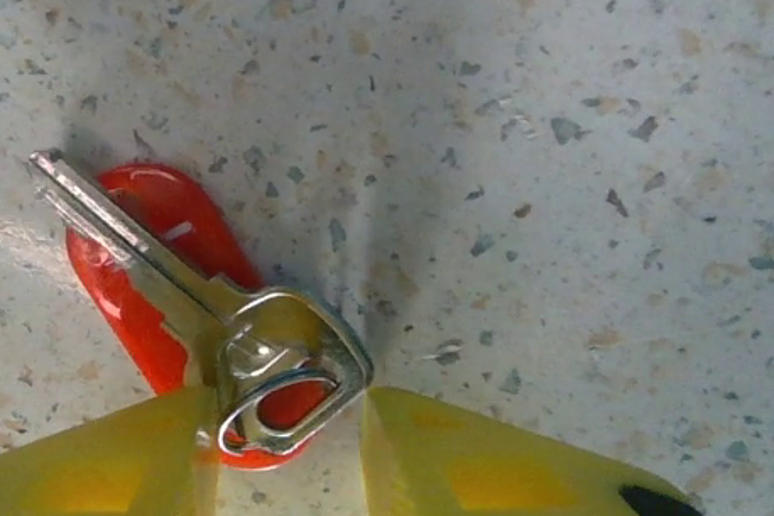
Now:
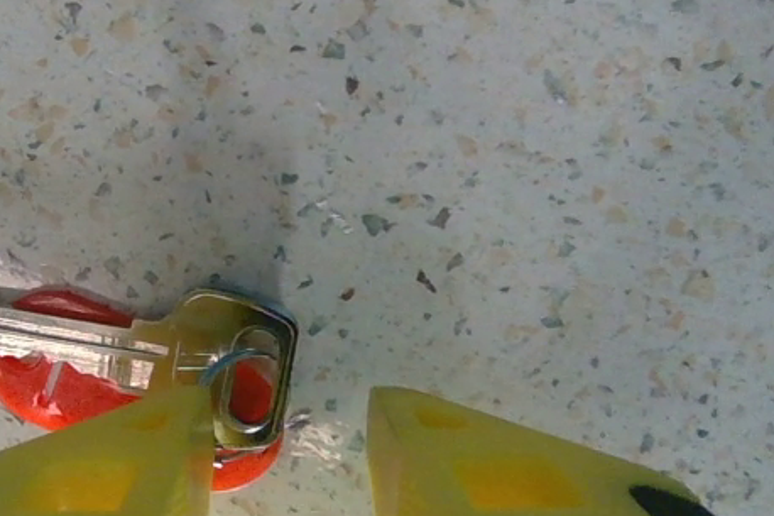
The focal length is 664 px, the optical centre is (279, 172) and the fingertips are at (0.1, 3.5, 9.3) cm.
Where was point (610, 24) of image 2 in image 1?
out of view
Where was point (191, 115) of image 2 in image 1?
out of view
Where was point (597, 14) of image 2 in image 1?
out of view
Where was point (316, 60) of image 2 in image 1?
out of view
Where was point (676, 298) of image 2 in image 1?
out of view
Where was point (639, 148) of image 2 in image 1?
out of view
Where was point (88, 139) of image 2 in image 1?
[239, 7]
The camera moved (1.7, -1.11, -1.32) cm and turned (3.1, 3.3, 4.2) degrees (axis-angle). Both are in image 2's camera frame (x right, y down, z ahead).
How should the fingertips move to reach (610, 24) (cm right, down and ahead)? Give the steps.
Same point in image 1: out of view, so can't triangulate
Estimated depth ~ 9.5 cm
Right of the camera = (x - centre x) * depth / focal length = (610 - 279) * 9.5 / 664 = 4.7 cm
Down from the camera = (y - centre y) * depth / focal length = (24 - 172) * 9.5 / 664 = -2.1 cm
Offset = (right, down, depth) - fingertips = (4.7, -2.1, 9.5) - (0.1, 3.5, 9.3) = (4.6, -5.6, 0.2) cm
Is that point where the fingertips would close? no
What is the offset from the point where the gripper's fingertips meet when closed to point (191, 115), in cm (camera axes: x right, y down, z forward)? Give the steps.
Same point in image 1: out of view, so can't triangulate
Estimated depth ~ 9.8 cm
Right of the camera = (x - centre x) * depth / focal length = (191 - 279) * 9.8 / 664 = -1.3 cm
Down from the camera = (y - centre y) * depth / focal length = (115 - 172) * 9.8 / 664 = -0.8 cm
Offset = (right, down, depth) - fingertips = (-1.3, -0.8, 9.8) - (0.1, 3.5, 9.3) = (-1.4, -4.3, 0.5) cm
Is that point where the fingertips would close? no
